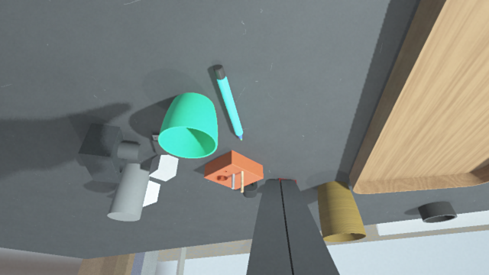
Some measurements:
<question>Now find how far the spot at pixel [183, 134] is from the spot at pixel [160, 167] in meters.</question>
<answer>0.09 metres</answer>
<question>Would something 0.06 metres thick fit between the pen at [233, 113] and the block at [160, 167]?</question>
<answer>Yes</answer>
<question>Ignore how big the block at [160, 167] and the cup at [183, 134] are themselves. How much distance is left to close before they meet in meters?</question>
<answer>0.09 metres</answer>
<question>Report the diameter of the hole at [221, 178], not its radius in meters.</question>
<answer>0.02 metres</answer>
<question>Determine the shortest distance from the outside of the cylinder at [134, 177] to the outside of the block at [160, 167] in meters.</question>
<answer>0.03 metres</answer>
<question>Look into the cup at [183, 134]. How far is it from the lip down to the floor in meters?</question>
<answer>0.05 metres</answer>
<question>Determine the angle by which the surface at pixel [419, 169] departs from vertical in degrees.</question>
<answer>90 degrees</answer>
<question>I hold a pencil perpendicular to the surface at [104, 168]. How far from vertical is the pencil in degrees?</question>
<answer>0 degrees</answer>
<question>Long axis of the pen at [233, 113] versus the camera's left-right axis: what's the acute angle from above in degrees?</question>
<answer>80 degrees</answer>
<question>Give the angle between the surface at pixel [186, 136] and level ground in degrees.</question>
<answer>83 degrees</answer>
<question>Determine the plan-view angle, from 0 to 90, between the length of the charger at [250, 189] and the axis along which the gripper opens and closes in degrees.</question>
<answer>88 degrees</answer>
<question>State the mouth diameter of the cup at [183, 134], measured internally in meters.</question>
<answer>0.06 metres</answer>
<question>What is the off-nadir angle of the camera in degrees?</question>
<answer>55 degrees</answer>
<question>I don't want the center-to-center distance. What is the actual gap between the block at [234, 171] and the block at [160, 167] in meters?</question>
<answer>0.04 metres</answer>
